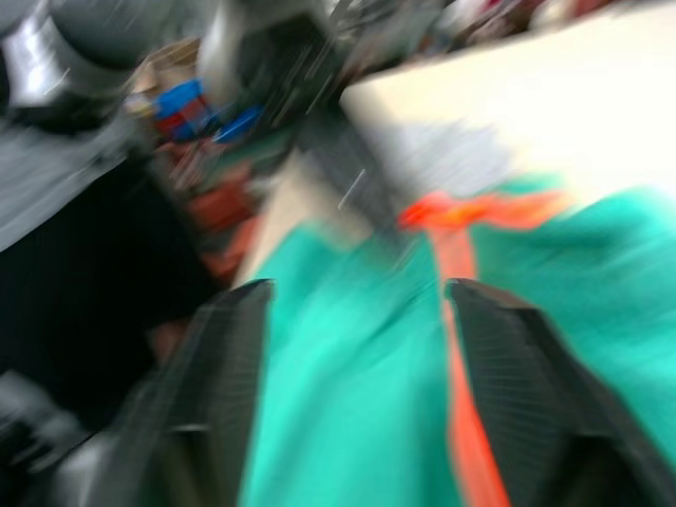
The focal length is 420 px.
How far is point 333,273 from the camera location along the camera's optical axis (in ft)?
0.834

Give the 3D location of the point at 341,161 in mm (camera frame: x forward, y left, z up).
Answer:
(169, -2, 37)

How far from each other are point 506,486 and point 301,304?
0.178 m

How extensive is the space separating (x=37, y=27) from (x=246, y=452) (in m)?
0.301

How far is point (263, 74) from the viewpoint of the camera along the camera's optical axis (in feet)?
0.525

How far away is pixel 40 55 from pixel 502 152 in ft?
1.102

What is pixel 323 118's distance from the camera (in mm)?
171

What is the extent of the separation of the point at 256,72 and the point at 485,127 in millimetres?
281

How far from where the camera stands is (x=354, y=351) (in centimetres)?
20.0

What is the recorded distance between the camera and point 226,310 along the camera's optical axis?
7.7cm

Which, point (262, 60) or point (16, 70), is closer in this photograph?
point (262, 60)

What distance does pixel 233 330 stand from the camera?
0.237ft

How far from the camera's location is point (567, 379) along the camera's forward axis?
63mm

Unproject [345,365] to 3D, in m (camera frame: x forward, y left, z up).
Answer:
(0.195, -0.004, -0.055)

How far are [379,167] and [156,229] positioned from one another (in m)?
0.820

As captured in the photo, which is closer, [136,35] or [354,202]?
[354,202]

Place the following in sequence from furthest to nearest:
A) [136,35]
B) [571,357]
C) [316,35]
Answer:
1. [136,35]
2. [316,35]
3. [571,357]

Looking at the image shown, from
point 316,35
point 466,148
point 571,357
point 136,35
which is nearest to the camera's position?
point 571,357

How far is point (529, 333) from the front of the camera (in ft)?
0.233

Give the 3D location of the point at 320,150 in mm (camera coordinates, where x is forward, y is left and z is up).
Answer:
(170, 7, 41)

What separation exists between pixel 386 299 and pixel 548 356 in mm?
151

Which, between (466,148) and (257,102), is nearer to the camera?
(257,102)

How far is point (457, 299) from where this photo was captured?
0.105 metres
